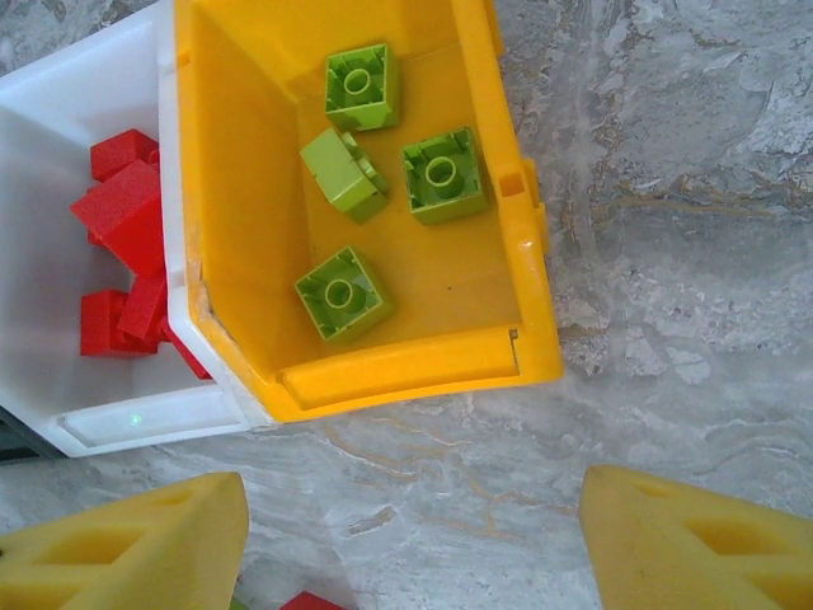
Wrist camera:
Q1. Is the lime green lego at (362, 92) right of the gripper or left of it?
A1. Left, that's it.

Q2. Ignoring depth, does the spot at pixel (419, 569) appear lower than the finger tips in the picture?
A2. Yes.

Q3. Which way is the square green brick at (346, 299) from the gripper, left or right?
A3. The square green brick at (346, 299)? left.

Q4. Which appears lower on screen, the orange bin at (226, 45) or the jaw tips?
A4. In the picture, the jaw tips appear lower than the orange bin at (226, 45).

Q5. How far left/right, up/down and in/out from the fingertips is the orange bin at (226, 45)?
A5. Head 0.080 m left, 0.083 m up and 0.173 m forward.

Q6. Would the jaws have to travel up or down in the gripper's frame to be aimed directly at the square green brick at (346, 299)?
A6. For pointing at the square green brick at (346, 299), the required vertical shift in gripper coordinates is down.

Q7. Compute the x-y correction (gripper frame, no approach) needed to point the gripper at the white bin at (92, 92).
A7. Aligning the claw with the white bin at (92, 92) in the tool frame takes 0.153 m left and 0.064 m up.

